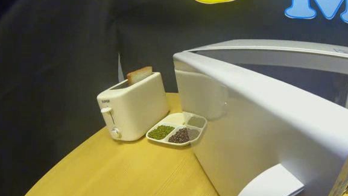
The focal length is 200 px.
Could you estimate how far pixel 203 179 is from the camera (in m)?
0.351

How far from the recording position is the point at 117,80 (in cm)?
113.1

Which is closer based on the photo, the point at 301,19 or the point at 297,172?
the point at 297,172

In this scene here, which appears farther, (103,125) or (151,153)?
(103,125)

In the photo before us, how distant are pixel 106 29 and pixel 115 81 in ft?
1.159

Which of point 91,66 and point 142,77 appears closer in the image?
point 142,77

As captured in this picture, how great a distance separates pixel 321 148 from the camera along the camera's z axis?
0.064 m

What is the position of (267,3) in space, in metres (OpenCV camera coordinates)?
(0.296, -0.439, 0.622)

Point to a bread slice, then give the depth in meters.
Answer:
(139, 76), 0.620 meters

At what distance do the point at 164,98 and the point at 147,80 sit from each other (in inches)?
4.65

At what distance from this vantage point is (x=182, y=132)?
0.549 meters

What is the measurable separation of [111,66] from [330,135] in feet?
3.742

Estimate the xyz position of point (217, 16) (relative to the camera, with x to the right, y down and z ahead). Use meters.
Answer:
(0.140, -0.398, 0.754)

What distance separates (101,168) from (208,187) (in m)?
0.317

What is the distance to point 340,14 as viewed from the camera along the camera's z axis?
46.2 centimetres

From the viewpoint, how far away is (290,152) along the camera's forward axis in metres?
0.084

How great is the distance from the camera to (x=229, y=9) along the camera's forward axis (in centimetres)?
71.8

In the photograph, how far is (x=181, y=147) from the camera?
0.490 metres
